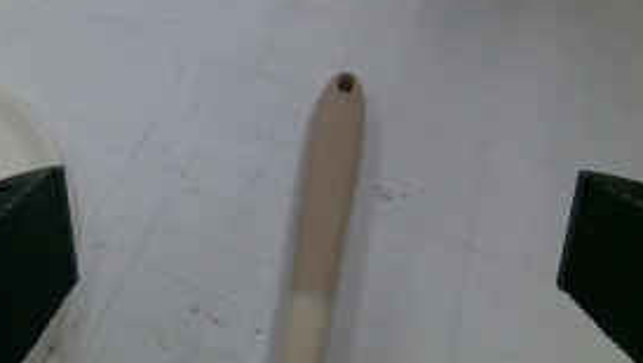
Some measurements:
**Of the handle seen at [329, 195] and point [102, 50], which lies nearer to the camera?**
handle seen at [329, 195]

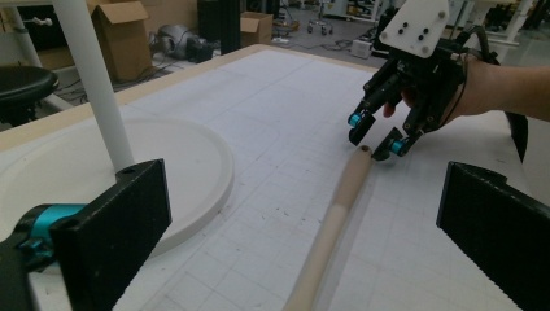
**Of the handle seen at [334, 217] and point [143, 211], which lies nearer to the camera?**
point [143, 211]

